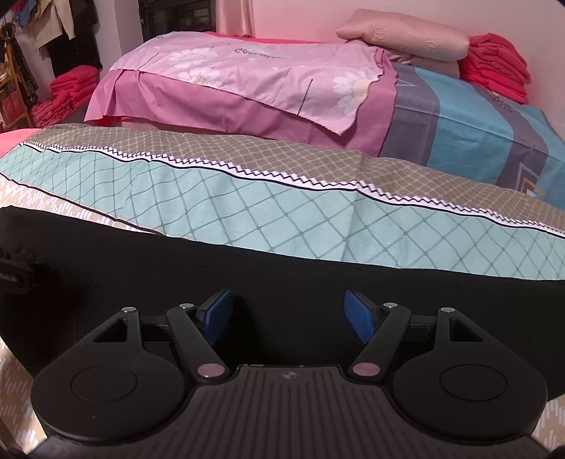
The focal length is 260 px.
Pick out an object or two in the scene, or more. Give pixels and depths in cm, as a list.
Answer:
- bedspread (283, 212): 22.8 cm
- pillow (406, 39): 65.9 cm
- pink floral sheet (247, 71): 62.6 cm
- blue striped cover (477, 127): 52.9 cm
- pants (247, 268): 19.1 cm

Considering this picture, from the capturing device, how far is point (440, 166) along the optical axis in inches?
24.84

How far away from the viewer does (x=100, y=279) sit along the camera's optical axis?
185 millimetres

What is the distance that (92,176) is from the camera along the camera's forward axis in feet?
0.847

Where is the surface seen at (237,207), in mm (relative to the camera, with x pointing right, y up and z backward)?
(-44, 18, -234)

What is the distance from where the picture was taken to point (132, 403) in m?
0.039

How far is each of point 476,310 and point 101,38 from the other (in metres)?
2.252

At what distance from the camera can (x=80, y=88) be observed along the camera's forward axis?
1.244 meters

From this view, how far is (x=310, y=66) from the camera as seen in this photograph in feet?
2.015

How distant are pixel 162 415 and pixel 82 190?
323mm

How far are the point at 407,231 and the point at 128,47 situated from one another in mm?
2043

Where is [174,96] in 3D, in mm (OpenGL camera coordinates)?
(-336, 392, -667)

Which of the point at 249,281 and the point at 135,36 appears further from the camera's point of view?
the point at 135,36

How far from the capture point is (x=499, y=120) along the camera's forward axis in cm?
53.1

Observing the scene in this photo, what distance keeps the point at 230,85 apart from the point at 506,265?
716 mm

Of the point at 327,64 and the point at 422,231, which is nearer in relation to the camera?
the point at 422,231

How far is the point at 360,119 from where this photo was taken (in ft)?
2.017

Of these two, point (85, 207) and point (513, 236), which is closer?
point (513, 236)
